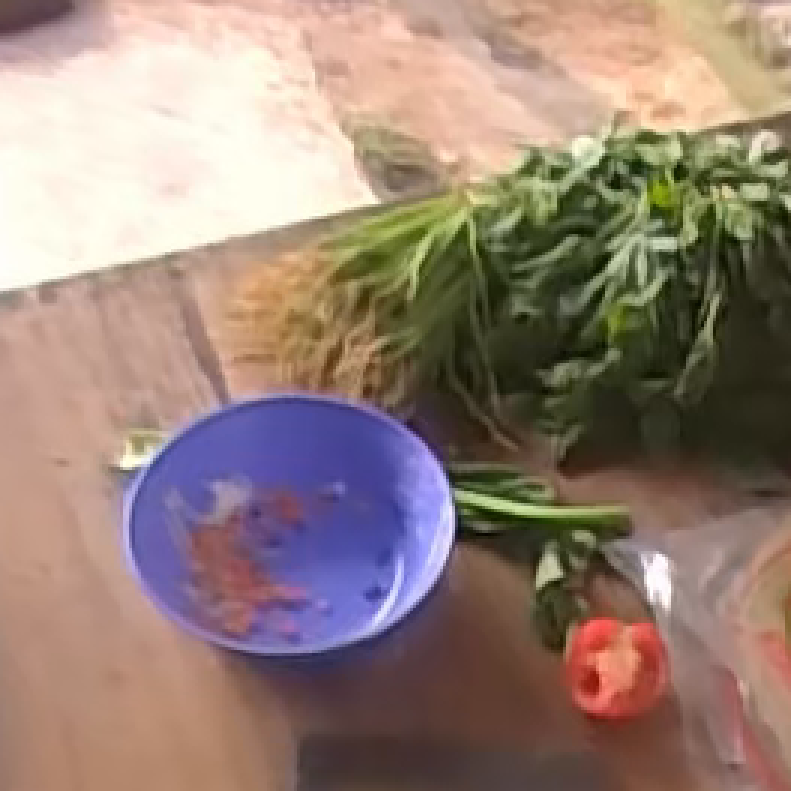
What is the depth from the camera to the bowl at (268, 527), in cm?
77.0
